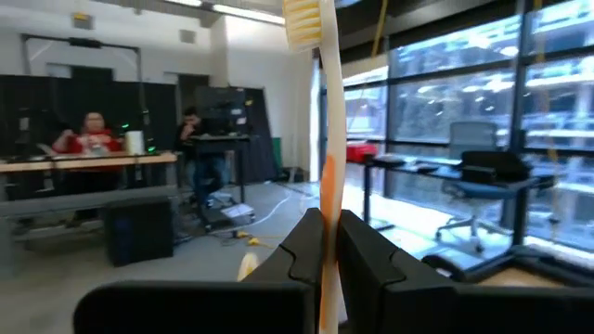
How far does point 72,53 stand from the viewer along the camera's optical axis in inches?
131.64

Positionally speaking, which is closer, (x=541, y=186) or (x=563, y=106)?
(x=541, y=186)

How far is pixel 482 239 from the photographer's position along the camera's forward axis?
284.1 centimetres

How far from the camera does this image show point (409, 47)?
397.7 cm

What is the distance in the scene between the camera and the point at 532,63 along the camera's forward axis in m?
2.88

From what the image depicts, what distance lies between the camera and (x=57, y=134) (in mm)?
2783

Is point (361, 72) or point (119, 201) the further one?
point (361, 72)

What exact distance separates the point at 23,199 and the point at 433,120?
414.7 cm

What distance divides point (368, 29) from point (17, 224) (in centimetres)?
427.1

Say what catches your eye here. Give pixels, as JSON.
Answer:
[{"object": "orange-and-white toothbrush", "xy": [335, 139]}]

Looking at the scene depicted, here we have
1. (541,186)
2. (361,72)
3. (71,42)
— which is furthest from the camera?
(361,72)

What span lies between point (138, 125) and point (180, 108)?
0.57 m

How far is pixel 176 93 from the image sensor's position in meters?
3.88

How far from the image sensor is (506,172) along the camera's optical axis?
1.79 meters

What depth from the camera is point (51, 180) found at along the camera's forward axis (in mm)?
2276

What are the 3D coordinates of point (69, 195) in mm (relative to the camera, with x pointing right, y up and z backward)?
(-1821, -200, -2348)

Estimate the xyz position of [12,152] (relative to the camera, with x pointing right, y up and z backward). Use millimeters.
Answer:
(-2467, 149, -2556)

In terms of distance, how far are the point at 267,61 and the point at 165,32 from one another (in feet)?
5.22
